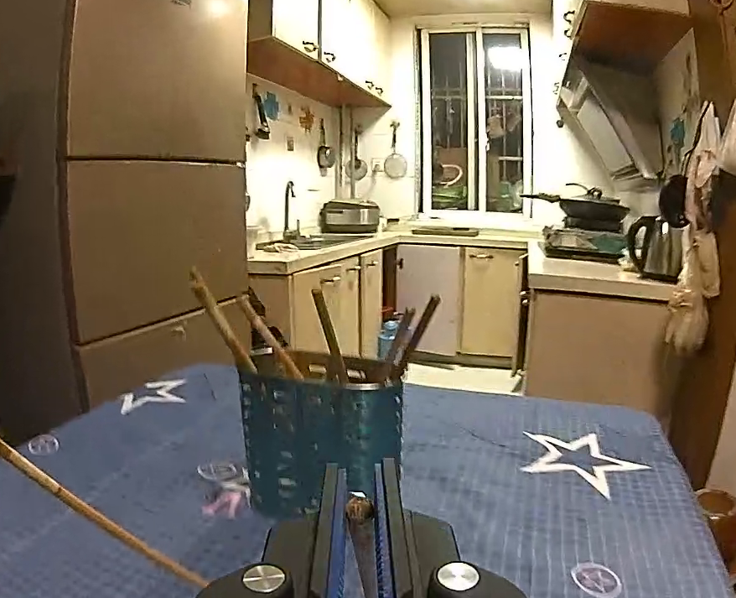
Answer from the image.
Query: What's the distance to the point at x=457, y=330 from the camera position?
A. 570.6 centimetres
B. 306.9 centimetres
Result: B
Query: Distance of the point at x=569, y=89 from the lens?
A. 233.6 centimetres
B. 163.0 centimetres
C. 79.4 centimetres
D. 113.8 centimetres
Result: A
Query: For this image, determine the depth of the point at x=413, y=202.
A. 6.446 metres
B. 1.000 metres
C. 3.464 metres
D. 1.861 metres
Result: C
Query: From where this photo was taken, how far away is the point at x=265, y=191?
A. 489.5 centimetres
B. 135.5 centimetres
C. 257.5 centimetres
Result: C
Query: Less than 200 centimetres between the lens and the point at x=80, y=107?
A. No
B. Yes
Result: B
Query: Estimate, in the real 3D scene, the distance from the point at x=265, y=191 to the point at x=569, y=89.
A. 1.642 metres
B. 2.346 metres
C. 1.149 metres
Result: A
